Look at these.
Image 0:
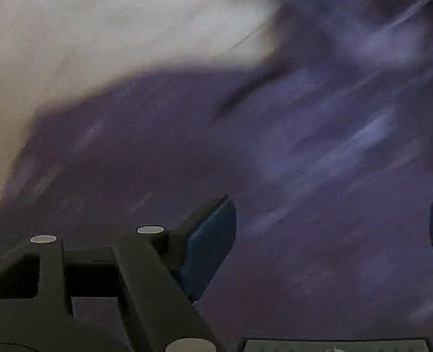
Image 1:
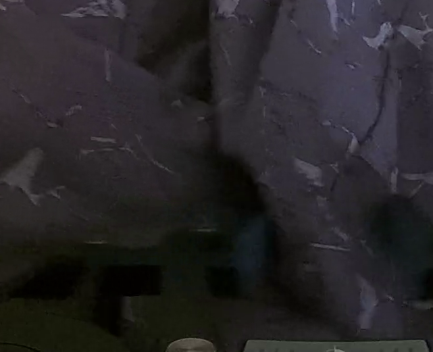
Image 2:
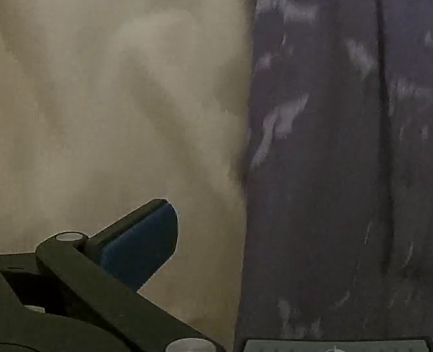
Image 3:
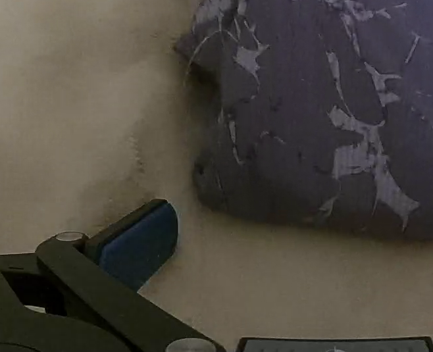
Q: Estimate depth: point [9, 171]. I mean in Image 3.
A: Measured from the camera, point [9, 171] is 15.9 cm away.
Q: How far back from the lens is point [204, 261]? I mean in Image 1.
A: The scene depth at point [204, 261] is 9.3 cm.
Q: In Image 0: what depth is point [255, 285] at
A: The depth of point [255, 285] is 21.6 cm.
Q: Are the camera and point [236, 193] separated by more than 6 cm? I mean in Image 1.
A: yes
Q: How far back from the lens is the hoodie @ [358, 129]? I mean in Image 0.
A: In camera coordinates, the hoodie @ [358, 129] has a depth of 30.2 cm.
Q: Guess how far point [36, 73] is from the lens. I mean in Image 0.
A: The camera's distance to point [36, 73] comes out to 33.6 cm.
